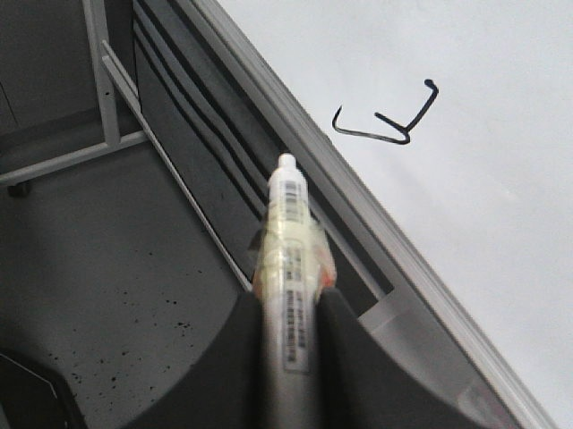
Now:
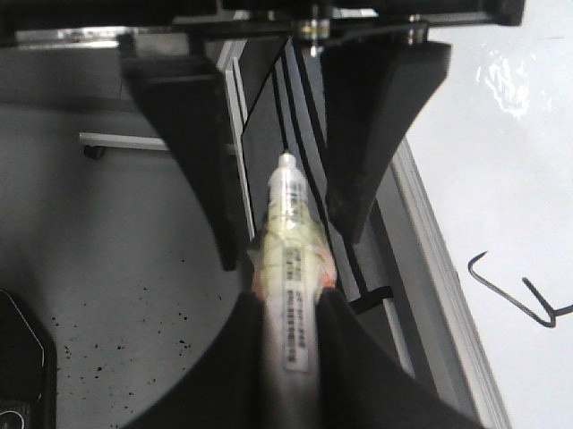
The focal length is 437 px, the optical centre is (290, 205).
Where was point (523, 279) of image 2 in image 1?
[375, 114]
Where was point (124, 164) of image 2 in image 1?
[53, 189]
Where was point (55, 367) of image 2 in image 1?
[70, 395]
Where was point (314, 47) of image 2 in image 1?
moved
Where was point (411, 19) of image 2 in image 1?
moved
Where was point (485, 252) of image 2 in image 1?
[341, 106]
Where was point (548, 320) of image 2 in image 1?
[403, 138]
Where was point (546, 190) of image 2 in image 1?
[366, 29]
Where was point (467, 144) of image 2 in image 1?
[294, 18]
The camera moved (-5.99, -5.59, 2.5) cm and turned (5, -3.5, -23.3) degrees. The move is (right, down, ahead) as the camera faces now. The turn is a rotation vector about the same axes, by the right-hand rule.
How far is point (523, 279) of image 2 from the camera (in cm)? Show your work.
In image 1: (375, 114)
Lens distortion: small
With the camera's turn undone = (375, 114) rotated by (-5, 3.5, 23.3) degrees = (423, 197)
Disparity in x = 423 - 523 = -100 px
Pixels from centre = 423 - 290 = 133 px
Depth = (focal length * move right - pixels from centre * move ahead) / disparity = (437 * (-5.99) - 133 * 2.5) / (-100) = (-2617.63 - 332.5) / (-100) = -2950.13 / (-100) = 29.5 cm
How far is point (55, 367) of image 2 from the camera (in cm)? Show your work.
In image 1: (70, 395)
Lens distortion: small
With the camera's turn undone = (70, 395) rotated by (-5, 3.5, 23.3) degrees = (31, 335)
Disparity in y = 335 - 367 = -32 px
Pixels from centre = 335 - 205 = 130 px
Depth = (focal length * move down - pixels from centre * move ahead) / disparity = (437 * (-5.59) - 130 * 2.5) / (-32) = (-2442.83 - 325) / (-32) = -2767.83 / (-32) = 86.5 cm
